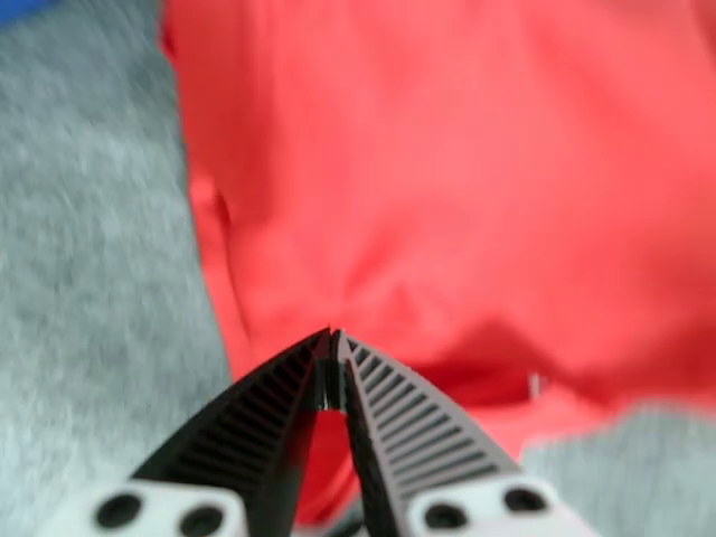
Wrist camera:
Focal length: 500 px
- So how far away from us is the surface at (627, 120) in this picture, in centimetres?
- 16.2 cm
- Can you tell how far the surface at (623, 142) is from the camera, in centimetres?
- 16.5 cm
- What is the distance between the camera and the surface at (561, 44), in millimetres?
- 155 mm
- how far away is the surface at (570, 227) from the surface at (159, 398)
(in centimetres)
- 17.3 cm
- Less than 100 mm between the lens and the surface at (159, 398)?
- No
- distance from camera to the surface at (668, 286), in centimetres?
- 17.9 cm
